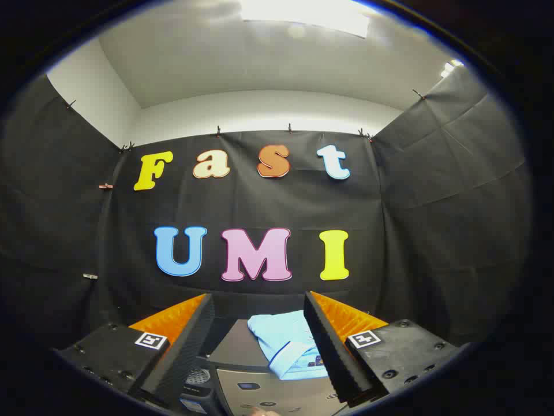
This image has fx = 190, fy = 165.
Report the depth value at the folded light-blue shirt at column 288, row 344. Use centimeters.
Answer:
34.7 cm
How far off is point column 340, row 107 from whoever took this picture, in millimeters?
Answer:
1624 mm
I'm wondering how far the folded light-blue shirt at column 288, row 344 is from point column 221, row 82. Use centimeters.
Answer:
234.4 cm
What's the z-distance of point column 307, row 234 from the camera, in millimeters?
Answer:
941 mm
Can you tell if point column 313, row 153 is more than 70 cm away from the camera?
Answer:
Yes
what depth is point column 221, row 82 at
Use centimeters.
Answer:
152.5 cm
